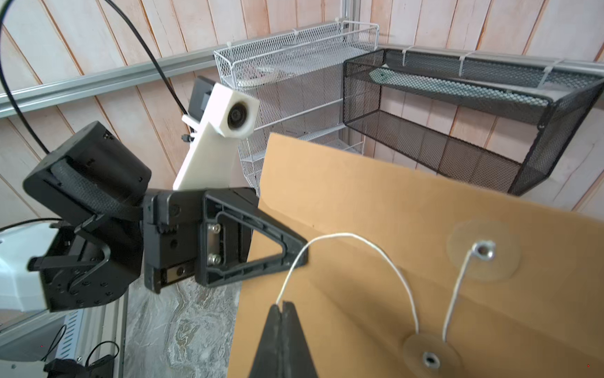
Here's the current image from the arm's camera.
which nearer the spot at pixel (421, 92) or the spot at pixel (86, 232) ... The spot at pixel (86, 232)
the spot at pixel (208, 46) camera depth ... 48.3 centimeters
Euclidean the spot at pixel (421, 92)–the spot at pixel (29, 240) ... 50.2 centimeters
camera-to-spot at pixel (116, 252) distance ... 19.7 centimeters
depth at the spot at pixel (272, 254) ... 15.3 centimeters
